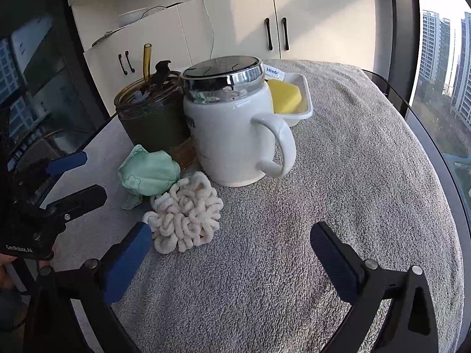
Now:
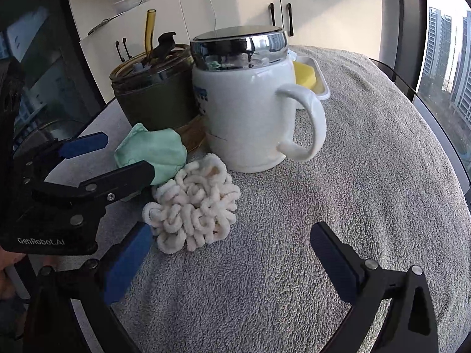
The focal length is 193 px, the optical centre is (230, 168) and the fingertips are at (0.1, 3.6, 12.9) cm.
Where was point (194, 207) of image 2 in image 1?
[184, 215]
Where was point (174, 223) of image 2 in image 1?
[167, 228]
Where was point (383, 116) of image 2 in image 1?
[367, 129]
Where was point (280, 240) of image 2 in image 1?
[256, 244]
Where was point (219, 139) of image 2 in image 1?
[207, 159]
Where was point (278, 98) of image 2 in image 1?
[254, 126]
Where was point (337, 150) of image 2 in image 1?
[315, 165]
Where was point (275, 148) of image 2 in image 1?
[254, 167]
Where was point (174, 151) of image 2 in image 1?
[166, 169]
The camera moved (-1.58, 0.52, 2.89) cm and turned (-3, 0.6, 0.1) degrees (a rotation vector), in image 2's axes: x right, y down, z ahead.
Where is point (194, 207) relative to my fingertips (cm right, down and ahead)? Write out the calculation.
Same point in image 1: (184, 215)
Lens distortion: small
Corrected for the turn = (184, 215) rotated by (3, -0.6, -0.1) degrees = (182, 205)
Shift in x = 182 − 194 = -12 px
Pixels from centre = 182 − 230 = -48 px
Depth = (focal length × move right − pixels from centre × move ahead) / shift = (193 × (-1.58) − (-48) × 2.89) / (-12) = (-304.94 − (-138.72)) / (-12) = -166.22 / (-12) = 13.9 cm
Right of the camera = (x − centre x) × depth / focal length = (194 − 230) × 13.9 / 193 = -2.6 cm
Down from the camera = (y − centre y) × depth / focal length = (207 − 168) × 13.9 / 193 = 2.8 cm
From the fingertips = (right, down, depth) − fingertips = (-2.6, 2.8, 13.9) − (0.1, 3.6, 12.9) = (-2.7, -0.8, 1.0) cm
Between the fingers? maybe
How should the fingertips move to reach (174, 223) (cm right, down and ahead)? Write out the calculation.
Same point in image 1: (167, 228)
Lens distortion: small
Corrected for the turn = (167, 228) rotated by (3, -0.6, -0.1) degrees = (166, 217)
Shift in x = 166 − 174 = -8 px, too small to triangulate
Depth by eye ≈ 12.6 cm
Right of the camera ≈ -3.9 cm
Down from the camera ≈ 3.8 cm
From the fingertips = (right, down, depth) − fingertips = (-3.9, 3.8, 12.6) − (0.1, 3.6, 12.9) = (-4.0, 0.2, -0.3) cm
Between the fingers? maybe
